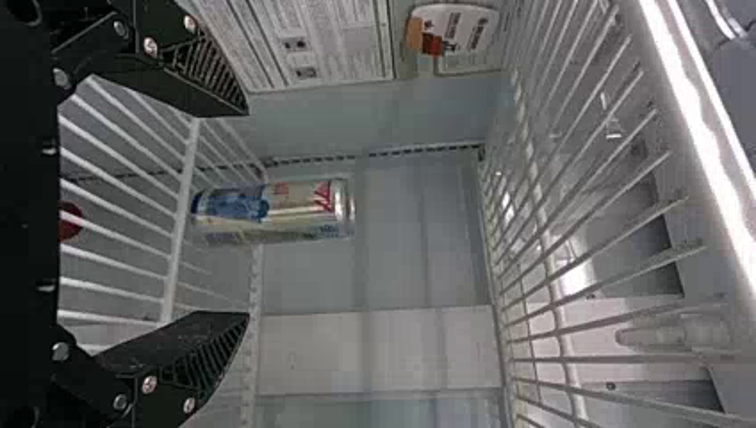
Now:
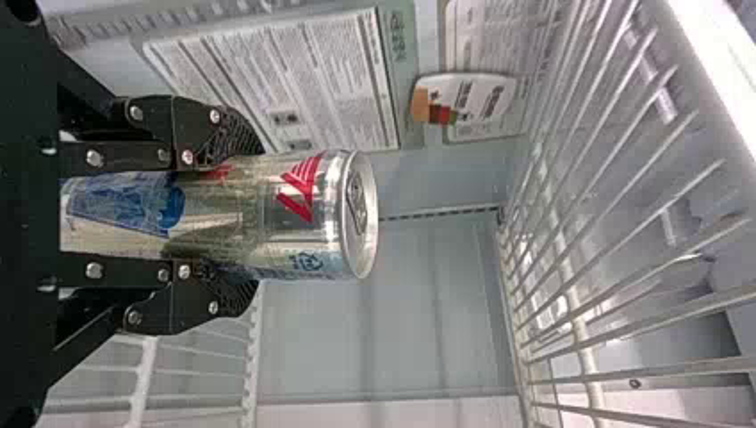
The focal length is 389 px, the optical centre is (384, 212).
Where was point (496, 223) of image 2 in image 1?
[478, 160]
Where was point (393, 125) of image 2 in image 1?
[389, 55]
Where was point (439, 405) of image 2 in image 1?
[423, 313]
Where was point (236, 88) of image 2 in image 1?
[253, 11]
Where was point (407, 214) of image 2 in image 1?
[399, 150]
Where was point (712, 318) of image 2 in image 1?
[659, 242]
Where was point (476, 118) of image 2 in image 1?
[463, 50]
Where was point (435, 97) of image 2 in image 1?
[428, 26]
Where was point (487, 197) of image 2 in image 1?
[471, 134]
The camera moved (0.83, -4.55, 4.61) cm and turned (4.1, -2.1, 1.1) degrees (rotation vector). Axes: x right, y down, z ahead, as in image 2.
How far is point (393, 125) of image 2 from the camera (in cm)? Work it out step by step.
In image 1: (389, 55)
Lens distortion: small
Without the rotation = (389, 55) rotated by (-4.1, 2.1, -1.1) degrees = (400, 86)
Parallax in y = 86 - 125 = -39 px
Pixels from centre = 86 - 212 = -126 px
Depth = (focal length * move down - pixels from centre * move ahead) / parallax = (389 * (-4.55) - (-126) * 4.61) / (-39) = (-1769.95 - (-580.86)) / (-39) = -1189.09 / (-39) = 30.5 cm
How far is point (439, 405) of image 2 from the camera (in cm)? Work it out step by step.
In image 1: (423, 313)
Lens distortion: small
Without the rotation = (423, 313) rotated by (-4.1, 2.1, -1.1) degrees = (441, 343)
Parallax in y = 343 - 405 = -62 px
Pixels from centre = 343 - 212 = 131 px
Depth = (focal length * move down - pixels from centre * move ahead) / parallax = (389 * (-4.55) - 131 * 4.61) / (-62) = (-1769.95 - 603.91) / (-62) = -2373.86 / (-62) = 38.3 cm
